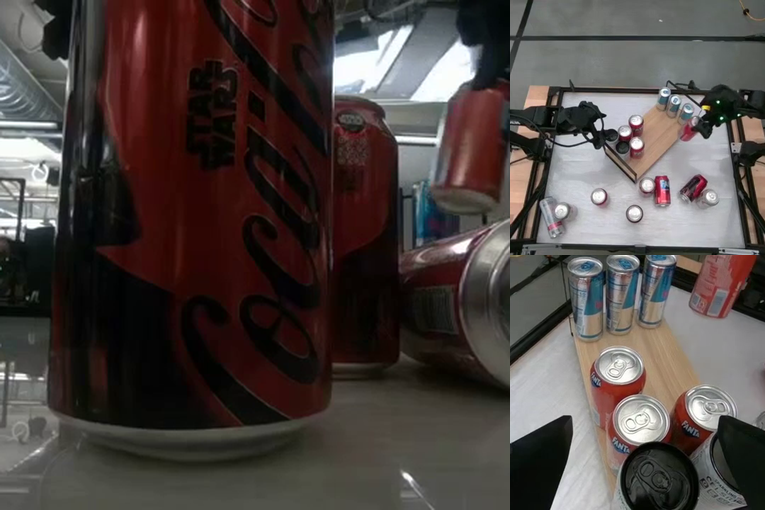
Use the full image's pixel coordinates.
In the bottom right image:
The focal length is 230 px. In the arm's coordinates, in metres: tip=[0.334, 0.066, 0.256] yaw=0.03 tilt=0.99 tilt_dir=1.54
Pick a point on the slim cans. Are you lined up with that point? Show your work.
Slim cans: pixel (622, 292)
Spot straight below the gripper: (628, 465)
Offset right in the picture ~ -0.002 m
Offset up in the picture ~ 0.289 m
Picture right, in the arm's axes = (cos(yaw), sin(yaw)) = (cos(0.03), sin(0.03)) = (1.000, 0.030)
Picture up, in the arm's axes = (-sin(yaw), cos(yaw)) = (-0.030, 1.000)
Move = offset right * picture right + offset up * picture up = -0.002 * (1.000, 0.030) + 0.289 * (-0.030, 1.000) = (-0.011, 0.289) m
Goal = tip + move = (0.334, 0.066) + (-0.011, 0.289) = (0.323, 0.355) m
Distance to move = sqrt((-0.011)**2 + 0.289**2) = 0.289 m
Lined up (within 0.02 m)? 0.289 >= 0.02, so no
